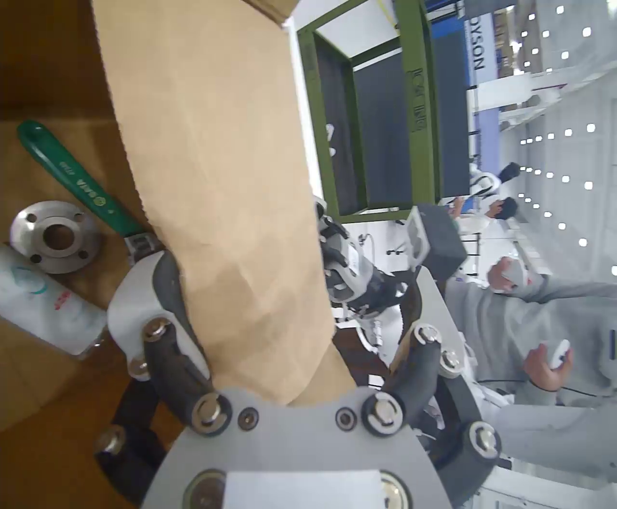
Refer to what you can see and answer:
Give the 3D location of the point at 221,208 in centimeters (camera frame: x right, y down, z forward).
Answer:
(-3.7, -2.3, 10.7)

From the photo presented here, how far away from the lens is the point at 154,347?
0.07 m

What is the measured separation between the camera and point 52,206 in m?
0.17

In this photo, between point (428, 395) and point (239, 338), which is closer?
point (428, 395)

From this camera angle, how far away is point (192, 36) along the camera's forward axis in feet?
0.30

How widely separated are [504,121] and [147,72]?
5.45 meters

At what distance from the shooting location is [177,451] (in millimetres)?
50

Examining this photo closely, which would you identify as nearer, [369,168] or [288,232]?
[288,232]

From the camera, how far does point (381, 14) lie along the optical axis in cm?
254.5

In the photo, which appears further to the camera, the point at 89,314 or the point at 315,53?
the point at 315,53

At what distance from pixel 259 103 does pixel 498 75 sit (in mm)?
4621

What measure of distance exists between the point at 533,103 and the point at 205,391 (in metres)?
5.42

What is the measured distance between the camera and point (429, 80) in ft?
2.14

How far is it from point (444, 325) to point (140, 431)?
11.5cm

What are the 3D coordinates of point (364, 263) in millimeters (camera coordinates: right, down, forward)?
(70, 8, 251)

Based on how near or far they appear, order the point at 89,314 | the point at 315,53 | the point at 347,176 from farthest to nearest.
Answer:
the point at 347,176, the point at 315,53, the point at 89,314

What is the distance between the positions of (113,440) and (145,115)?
0.11 meters

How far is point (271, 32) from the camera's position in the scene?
0.13 metres

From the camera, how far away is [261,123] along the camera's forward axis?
0.13m

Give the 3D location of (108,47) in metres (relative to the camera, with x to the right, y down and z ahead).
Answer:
(-0.067, -0.073, 0.071)

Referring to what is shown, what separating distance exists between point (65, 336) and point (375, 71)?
1.31 meters

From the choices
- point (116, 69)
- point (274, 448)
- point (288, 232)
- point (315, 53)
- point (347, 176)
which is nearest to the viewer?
point (274, 448)

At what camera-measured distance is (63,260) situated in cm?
17.3
